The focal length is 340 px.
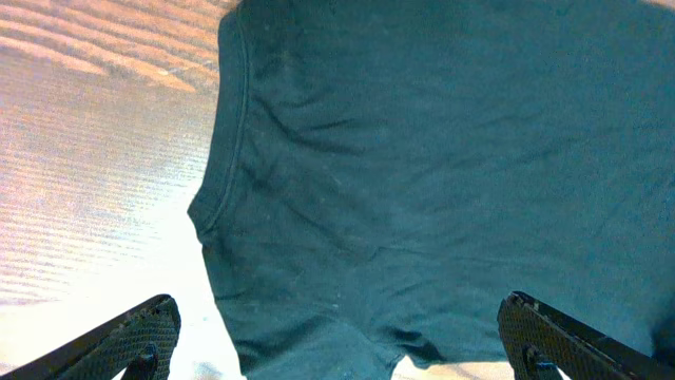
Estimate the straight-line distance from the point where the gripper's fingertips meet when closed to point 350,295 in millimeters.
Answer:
234

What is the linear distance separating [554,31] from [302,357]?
0.375 meters

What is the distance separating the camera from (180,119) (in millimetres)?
259

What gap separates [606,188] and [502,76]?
17.2cm

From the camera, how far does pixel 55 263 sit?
0.265 meters

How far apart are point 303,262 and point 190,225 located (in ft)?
0.326

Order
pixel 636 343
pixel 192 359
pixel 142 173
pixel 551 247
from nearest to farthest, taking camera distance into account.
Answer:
pixel 142 173 < pixel 192 359 < pixel 551 247 < pixel 636 343

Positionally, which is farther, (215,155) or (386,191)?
(386,191)

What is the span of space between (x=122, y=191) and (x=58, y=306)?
11.1 centimetres

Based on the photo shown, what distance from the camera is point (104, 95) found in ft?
0.803

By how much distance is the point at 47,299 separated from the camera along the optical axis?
0.885 ft

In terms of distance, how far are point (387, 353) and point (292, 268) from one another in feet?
0.444

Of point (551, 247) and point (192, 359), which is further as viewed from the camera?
point (551, 247)

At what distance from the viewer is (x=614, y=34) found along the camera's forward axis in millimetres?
311

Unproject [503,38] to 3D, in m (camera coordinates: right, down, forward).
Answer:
(0.140, -0.130, 0.291)

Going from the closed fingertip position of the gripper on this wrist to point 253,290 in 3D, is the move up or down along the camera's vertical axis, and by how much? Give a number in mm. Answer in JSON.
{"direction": "down", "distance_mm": 54}

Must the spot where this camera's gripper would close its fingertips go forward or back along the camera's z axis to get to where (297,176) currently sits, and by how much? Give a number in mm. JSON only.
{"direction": "forward", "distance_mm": 188}

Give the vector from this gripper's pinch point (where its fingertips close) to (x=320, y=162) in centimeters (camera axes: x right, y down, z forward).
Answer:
(-1.6, -5.7, 18.9)

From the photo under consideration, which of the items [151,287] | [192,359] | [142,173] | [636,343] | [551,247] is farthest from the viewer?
[636,343]

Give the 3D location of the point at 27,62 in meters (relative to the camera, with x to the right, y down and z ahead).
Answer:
(-0.213, -0.087, 0.232)

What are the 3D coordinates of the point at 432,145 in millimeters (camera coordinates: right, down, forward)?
(81, -40, 300)

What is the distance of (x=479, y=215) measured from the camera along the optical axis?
327mm

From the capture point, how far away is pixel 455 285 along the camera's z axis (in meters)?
0.341

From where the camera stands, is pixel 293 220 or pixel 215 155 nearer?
pixel 215 155

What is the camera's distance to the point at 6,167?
24.3 cm

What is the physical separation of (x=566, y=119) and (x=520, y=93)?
0.058 meters

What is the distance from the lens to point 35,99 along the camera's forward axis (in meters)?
0.237
